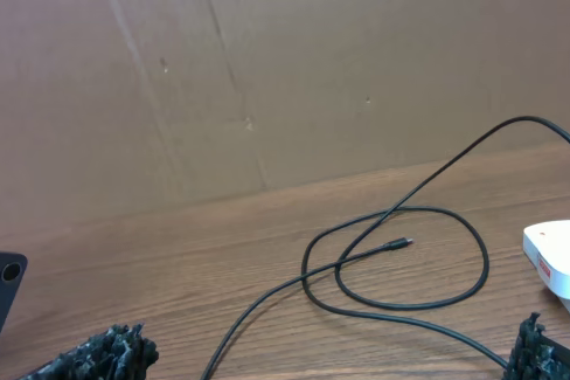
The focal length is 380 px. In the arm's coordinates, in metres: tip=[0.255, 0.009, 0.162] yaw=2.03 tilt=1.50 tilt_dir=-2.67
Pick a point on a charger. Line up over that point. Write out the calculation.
Charger: at (403, 244)
Spot straight below the gripper: below the image
Gap right in the image ~ 0.046 m
Gap up in the image ~ 0.284 m
Image right, in the arm's axes = (cos(yaw), sin(yaw)) = (cos(2.03), sin(2.03)) = (-0.443, 0.896)
Image up, in the arm's axes = (-sin(yaw), cos(yaw)) = (-0.896, -0.443)
Move = gap right * image right + gap up * image up = 0.046 * (-0.443, 0.896) + 0.284 * (-0.896, -0.443) = (-0.275, -0.085) m
New position = tip + move = (0.255, 0.009) + (-0.275, -0.085) = (-0.020, -0.076) m
Distance to move = sqrt((-0.275)**2 + (-0.085)**2) = 0.288 m
Lined up already (within 0.02 m)? 0.288 >= 0.02, so no
